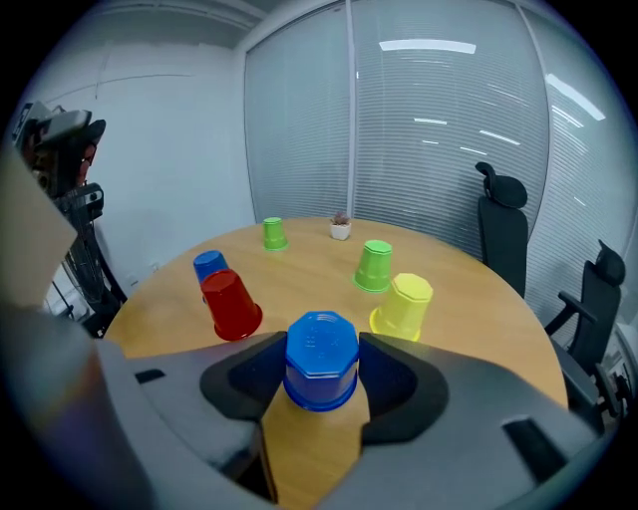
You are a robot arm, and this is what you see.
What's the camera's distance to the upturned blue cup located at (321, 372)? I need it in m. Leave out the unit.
0.068
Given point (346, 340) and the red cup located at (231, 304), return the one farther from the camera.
red cup located at (231, 304)
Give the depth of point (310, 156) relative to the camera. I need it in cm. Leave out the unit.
89.9
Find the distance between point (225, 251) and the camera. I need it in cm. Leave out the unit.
38.8
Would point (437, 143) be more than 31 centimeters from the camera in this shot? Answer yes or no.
Yes
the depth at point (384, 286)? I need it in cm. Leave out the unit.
25.5
